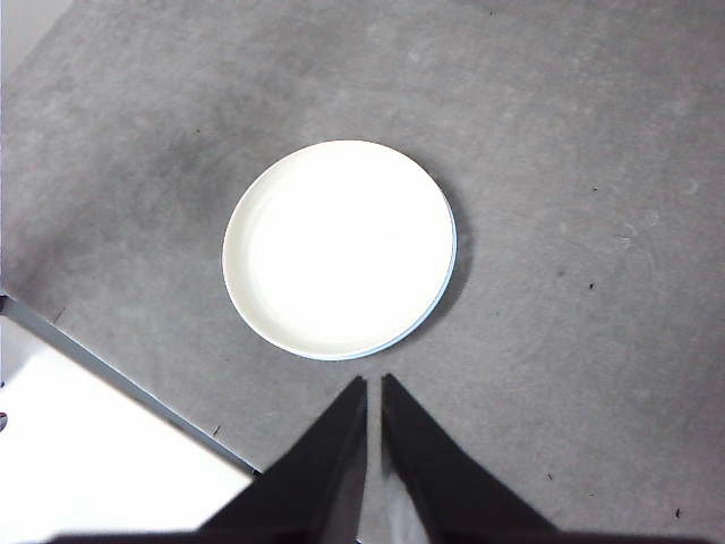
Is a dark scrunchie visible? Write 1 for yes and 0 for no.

0

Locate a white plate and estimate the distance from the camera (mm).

[338, 248], 467 millimeters

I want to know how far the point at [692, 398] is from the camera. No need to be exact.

363 millimeters

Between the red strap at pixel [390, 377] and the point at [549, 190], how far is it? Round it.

There isn't a red strap in this view.

